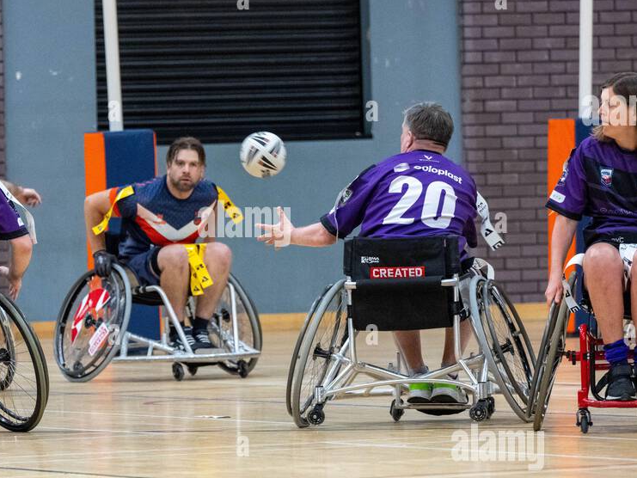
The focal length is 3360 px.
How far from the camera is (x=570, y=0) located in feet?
78.2

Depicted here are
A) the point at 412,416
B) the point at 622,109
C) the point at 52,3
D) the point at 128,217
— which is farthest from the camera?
the point at 52,3

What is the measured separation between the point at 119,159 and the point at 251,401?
4667mm

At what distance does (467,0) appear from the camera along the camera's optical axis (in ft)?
77.4

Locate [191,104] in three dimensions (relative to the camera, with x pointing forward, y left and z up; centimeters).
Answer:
(2340, 89, 94)

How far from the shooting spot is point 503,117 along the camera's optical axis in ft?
78.5

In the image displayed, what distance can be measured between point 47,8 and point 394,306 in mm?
12064

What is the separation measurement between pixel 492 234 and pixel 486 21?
466 inches

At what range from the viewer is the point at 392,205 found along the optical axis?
1160 cm

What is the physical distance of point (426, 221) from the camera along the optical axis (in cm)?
1157

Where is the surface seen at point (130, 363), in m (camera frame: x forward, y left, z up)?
(18.01, 1.01, -0.67)

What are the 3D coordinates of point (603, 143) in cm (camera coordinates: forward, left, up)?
(1078, -91, 31)

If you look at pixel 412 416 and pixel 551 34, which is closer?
pixel 412 416

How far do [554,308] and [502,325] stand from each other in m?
1.43

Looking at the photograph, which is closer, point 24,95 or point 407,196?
point 407,196

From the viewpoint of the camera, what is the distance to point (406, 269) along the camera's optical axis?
36.6 feet

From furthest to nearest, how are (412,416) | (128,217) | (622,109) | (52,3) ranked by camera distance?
1. (52,3)
2. (128,217)
3. (412,416)
4. (622,109)

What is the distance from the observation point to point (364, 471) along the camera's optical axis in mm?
9024

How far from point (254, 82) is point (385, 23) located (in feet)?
3.30

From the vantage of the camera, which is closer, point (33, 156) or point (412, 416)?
point (412, 416)

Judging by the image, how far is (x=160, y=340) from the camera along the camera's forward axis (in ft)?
60.9

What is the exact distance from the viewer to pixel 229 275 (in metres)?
16.7

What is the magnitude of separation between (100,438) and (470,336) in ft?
11.9
